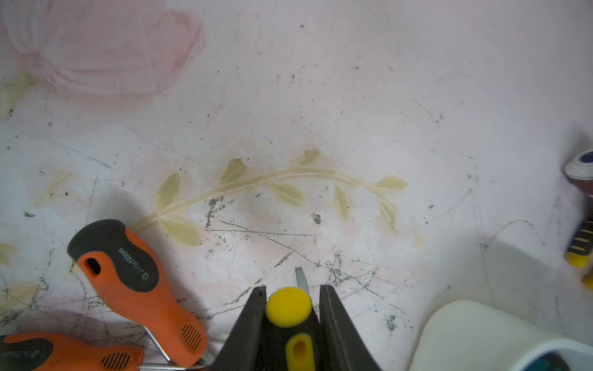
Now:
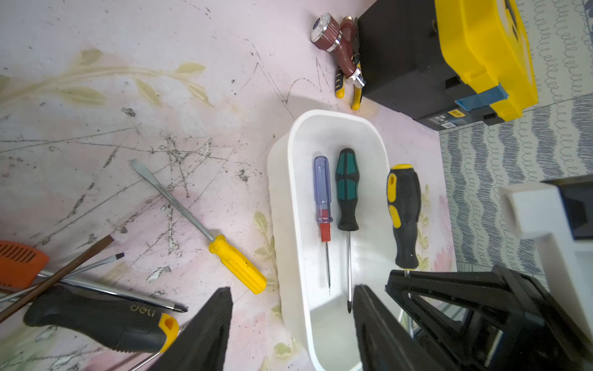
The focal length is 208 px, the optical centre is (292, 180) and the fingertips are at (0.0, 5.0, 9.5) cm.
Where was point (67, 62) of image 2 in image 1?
[290, 160]
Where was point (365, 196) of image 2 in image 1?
out of view
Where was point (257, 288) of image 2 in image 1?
out of view
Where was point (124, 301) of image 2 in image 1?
out of view
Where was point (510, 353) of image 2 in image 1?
out of view
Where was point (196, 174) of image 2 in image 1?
[346, 302]
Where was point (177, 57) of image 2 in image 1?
[384, 168]
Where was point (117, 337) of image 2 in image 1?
out of view
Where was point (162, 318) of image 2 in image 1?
out of view
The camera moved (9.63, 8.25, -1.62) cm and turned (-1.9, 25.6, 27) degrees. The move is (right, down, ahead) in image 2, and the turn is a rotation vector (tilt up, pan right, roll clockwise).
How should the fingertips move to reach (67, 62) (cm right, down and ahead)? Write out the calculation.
In image 1: (290, 160)
Lens distortion: small
Corrected for the turn = (290, 160) rotated by (1.9, -25.6, -27) degrees = (181, 177)
Shift in y = 177 - 62 = 115 px
Pixels from centre = 177 - 180 = -3 px
Depth = (focal length * move down - pixels from centre * move ahead) / shift = (208 * 8.25 - (-3) * (-1.62)) / 115 = (1716 - 4.86) / 115 = 1711.14 / 115 = 14.9 cm
Right of the camera ~ -16.2 cm
Down from the camera ~ -7.9 cm
Offset = (right, down, depth) - fingertips = (-16.2, -7.9, 14.9) - (0.0, 5.0, 9.5) = (-16.2, -12.9, 5.4) cm
Between the fingers? no
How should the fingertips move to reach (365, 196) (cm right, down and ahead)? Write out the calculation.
In image 1: out of view, so can't triangulate
Depth ~ 30.4 cm
Right of the camera ~ 10.6 cm
Down from the camera ~ 2.2 cm
Offset = (right, down, depth) - fingertips = (10.6, 2.2, 30.4) - (0.0, 5.0, 9.5) = (10.6, -2.8, 20.9) cm
Between the fingers? no
